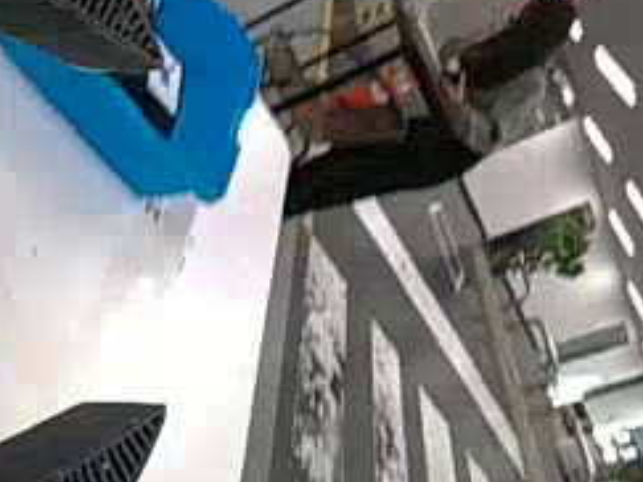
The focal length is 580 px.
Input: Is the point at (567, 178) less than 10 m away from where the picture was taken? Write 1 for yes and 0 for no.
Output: 1
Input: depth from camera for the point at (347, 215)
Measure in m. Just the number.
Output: 3.745
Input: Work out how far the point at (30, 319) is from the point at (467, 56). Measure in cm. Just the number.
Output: 199.7
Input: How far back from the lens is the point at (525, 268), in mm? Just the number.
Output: 7568
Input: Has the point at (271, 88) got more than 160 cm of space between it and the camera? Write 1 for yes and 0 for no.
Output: 1
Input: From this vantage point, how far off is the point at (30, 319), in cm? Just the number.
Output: 39.3
